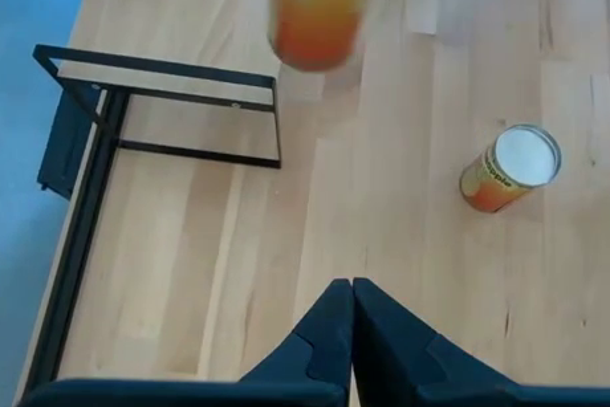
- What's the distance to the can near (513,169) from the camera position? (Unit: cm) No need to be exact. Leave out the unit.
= 42
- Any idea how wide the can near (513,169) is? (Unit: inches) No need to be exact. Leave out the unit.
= 2
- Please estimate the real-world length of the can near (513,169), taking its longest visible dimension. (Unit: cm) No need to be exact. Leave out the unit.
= 11
